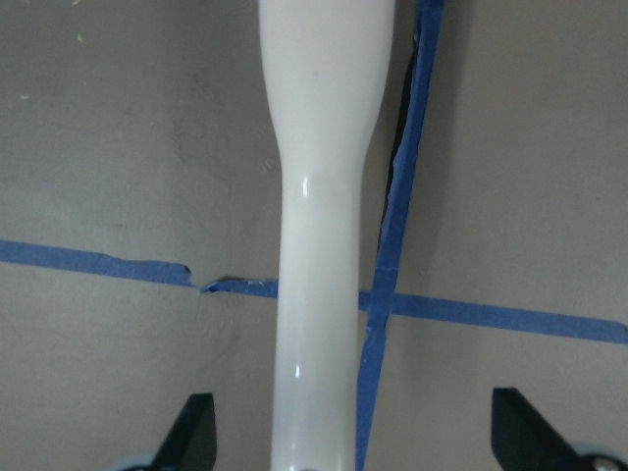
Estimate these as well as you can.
[INFO] alignment offset from the gripper axis to the beige brush at pixel [325, 196]: Left 0.9 cm / up 7.2 cm
[INFO] range to the beige brush at pixel [325, 196]: 12.3 cm
